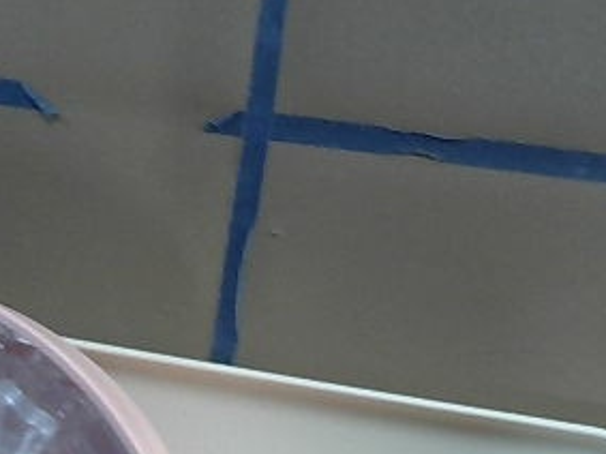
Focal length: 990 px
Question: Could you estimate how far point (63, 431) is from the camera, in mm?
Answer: Approx. 301 millimetres

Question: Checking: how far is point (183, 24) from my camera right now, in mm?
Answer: Approx. 368 millimetres

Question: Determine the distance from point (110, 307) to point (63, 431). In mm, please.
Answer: Approx. 73 millimetres

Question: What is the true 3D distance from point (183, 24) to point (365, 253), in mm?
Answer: Approx. 106 millimetres

